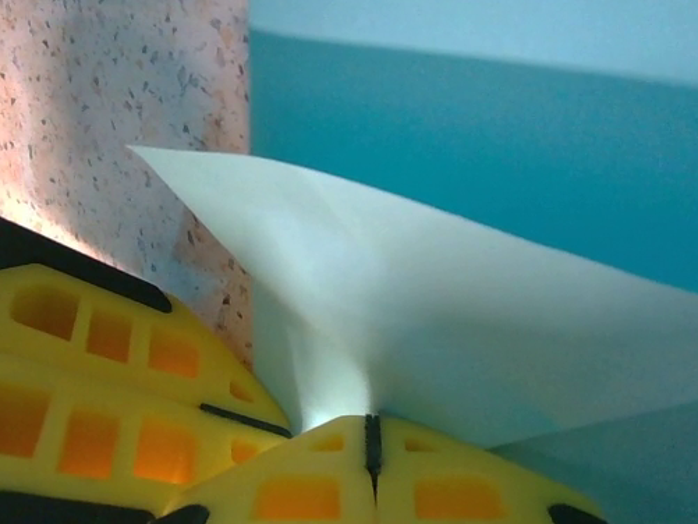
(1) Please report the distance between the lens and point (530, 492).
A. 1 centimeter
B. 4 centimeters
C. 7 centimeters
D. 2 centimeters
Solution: C
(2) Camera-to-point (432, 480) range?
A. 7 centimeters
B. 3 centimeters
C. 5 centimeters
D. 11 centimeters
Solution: A
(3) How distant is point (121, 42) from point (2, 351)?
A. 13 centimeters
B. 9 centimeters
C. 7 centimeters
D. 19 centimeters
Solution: C
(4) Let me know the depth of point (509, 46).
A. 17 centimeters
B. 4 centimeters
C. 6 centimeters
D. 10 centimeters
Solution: C
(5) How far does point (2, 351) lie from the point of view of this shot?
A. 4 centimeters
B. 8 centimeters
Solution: B
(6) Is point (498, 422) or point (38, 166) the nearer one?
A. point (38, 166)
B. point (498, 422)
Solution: B
